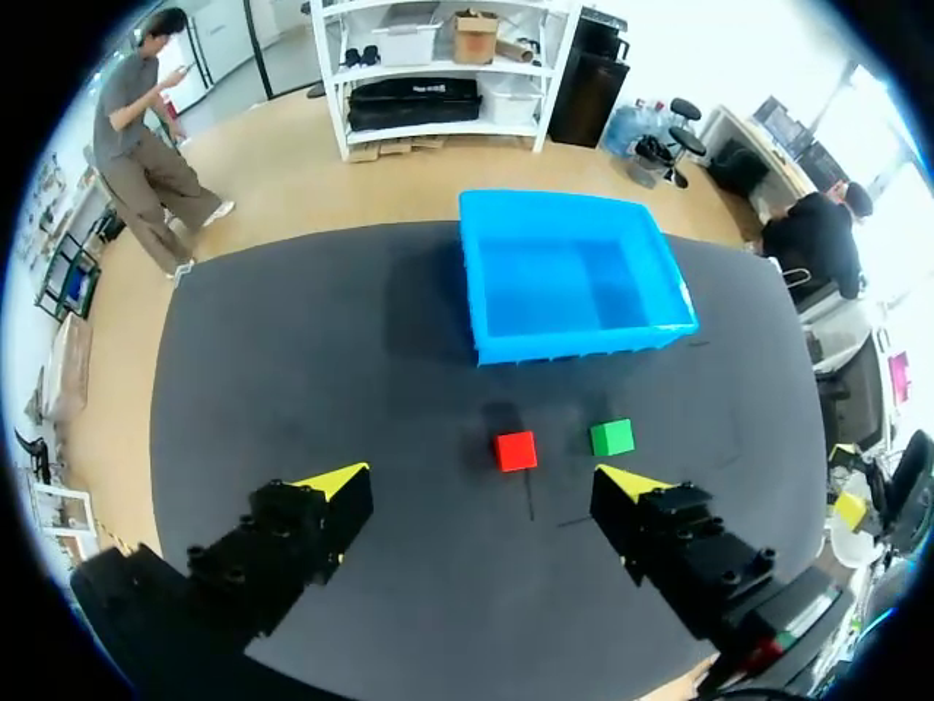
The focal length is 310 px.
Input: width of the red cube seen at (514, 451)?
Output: approximately 35mm
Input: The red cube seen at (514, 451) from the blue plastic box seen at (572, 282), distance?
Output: approximately 201mm
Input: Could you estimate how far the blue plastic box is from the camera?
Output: approximately 332mm
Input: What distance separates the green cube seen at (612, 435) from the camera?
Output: approximately 254mm
